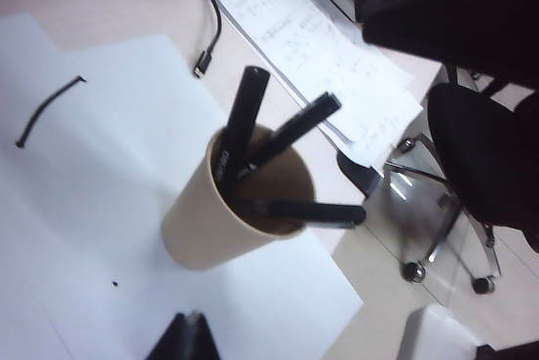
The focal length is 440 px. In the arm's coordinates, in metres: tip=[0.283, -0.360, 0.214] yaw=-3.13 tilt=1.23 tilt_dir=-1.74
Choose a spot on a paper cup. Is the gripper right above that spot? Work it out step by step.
Paper cup: at (209, 228)
Going straight down, the gripper lands: below the image
Offset right in the image ≈ 0.054 m
Offset up in the image ≈ 0.096 m
Image right, in the arm's axes = (cos(yaw), sin(yaw)) = (cos(-3.13), sin(-3.13)) = (-1.000, -0.012)
Image up, in the arm's axes = (-sin(yaw), cos(yaw)) = (0.012, -1.000)
Move = offset right × image right + offset up × image up = 0.054 × (-1.000, -0.012) + 0.096 × (0.012, -1.000) = (-0.053, -0.097) m
Target = tip + move = (0.283, -0.360) + (-0.053, -0.097) = (0.230, -0.457) m
Distance to move = √((-0.053)² + (-0.097)²) = 0.111 m
Lined up (within 0.02 m)? 0.111 ≥ 0.02, so no
